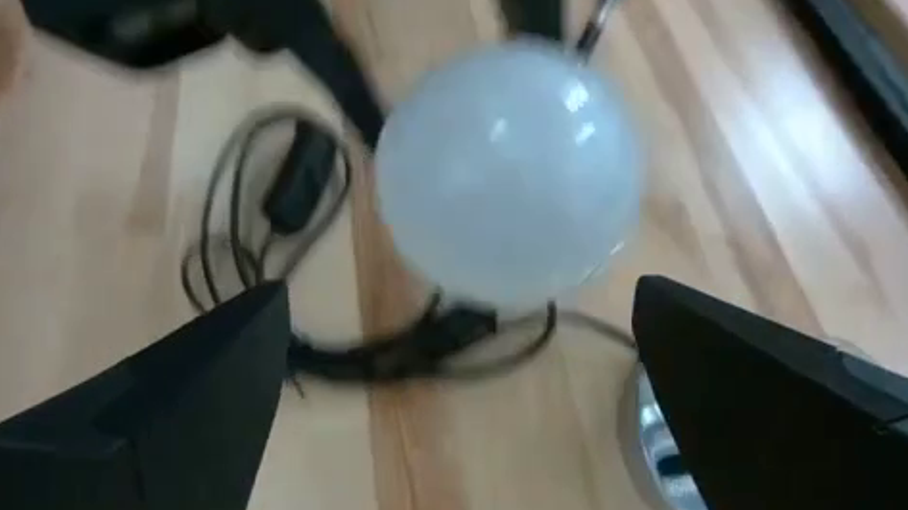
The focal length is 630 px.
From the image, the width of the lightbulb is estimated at 6.2cm.
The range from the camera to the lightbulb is 13.6cm.
